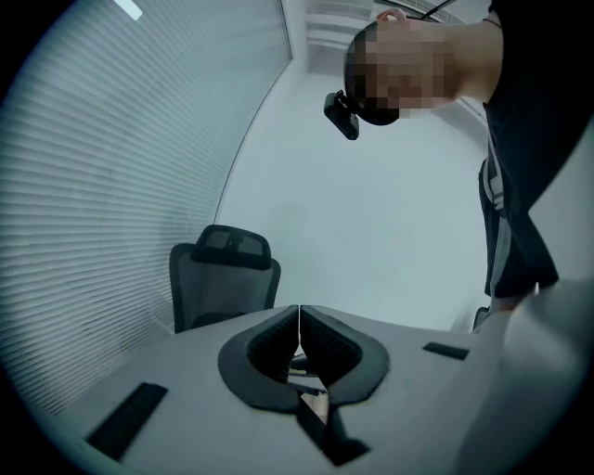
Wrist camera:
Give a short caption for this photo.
Gripper camera view of an office room
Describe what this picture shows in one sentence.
A fisheye view looks past a dark gripper toward an office chair, window blinds and a person in dark clothes with a device strapped to their head.
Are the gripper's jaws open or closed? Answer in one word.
Closed
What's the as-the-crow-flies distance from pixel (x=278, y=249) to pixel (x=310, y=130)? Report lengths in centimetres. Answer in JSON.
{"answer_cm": 92.7}
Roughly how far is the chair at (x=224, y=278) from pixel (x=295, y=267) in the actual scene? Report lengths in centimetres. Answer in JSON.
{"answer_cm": 46.8}
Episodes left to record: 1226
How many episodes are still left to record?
There are 1226 episodes left to record.
